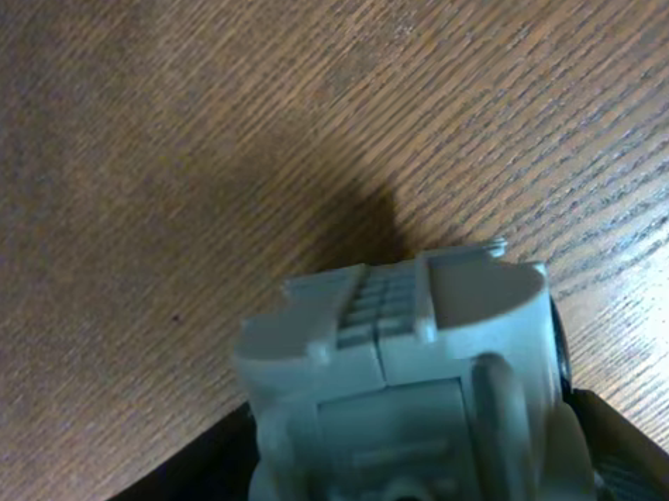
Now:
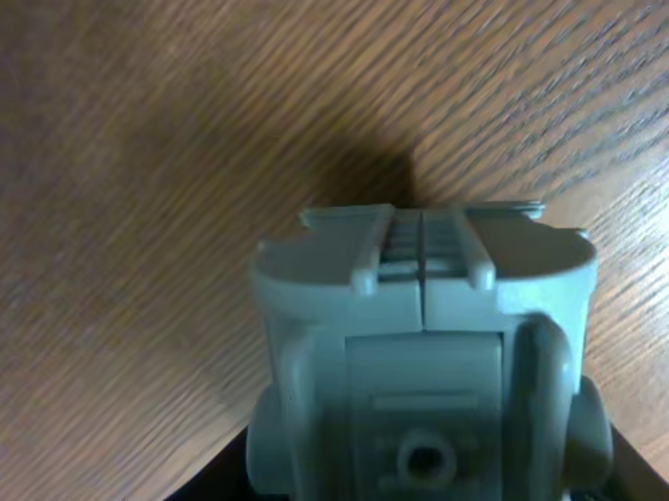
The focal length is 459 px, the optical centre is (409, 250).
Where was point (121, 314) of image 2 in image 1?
[124, 410]
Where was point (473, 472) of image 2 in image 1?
moved
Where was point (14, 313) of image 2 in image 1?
[16, 407]
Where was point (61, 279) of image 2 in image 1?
[67, 375]
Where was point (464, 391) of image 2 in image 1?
moved
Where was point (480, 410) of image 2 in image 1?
moved
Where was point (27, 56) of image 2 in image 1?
[61, 172]
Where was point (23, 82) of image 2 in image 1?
[54, 194]
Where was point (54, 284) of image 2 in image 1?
[60, 380]
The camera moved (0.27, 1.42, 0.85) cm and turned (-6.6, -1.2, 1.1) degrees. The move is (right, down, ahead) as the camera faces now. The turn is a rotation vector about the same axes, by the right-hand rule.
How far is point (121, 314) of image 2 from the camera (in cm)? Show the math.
Match in image 1: (124, 410)
Lens distortion: small
Without the rotation = (124, 410) rotated by (6.6, 1.2, -1.1) degrees = (149, 356)
Shift in y = 356 - 314 = 42 px
Pixels from centre = 356 - 250 = 106 px
Depth = (focal length · move down - pixels from centre · move ahead) / shift = (459 · 1.42 - 106 · 0.85) / 42 = (651.78 - 90.1) / 42 = 561.68 / 42 = 13.4 cm
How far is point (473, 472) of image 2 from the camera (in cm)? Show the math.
Match in image 1: it moved, so can't triangulate
Depth by eye ≈ 6.3 cm
